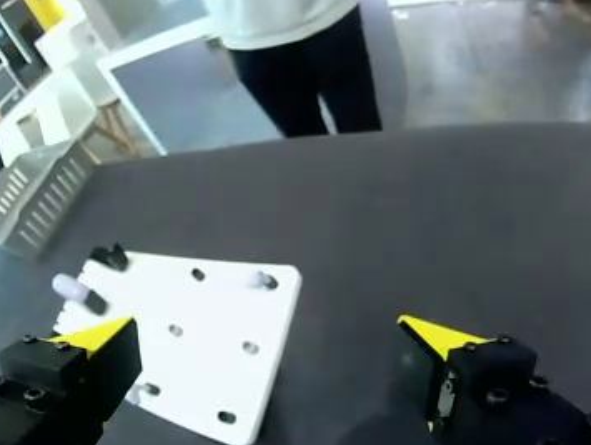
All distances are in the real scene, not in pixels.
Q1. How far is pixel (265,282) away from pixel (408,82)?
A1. Taking depth into account, pixel (265,282) and pixel (408,82) are 164.1 cm apart.

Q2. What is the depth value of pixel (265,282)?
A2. Measured from the camera, pixel (265,282) is 30.4 cm away.

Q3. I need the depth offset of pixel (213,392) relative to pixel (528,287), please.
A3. From the viewpoint, pixel (213,392) is farther than pixel (528,287) by approximately 3.5 cm.

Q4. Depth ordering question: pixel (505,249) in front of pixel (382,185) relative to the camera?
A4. Yes

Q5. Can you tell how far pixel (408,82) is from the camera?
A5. The distance between the lens and pixel (408,82) is 162.9 cm.

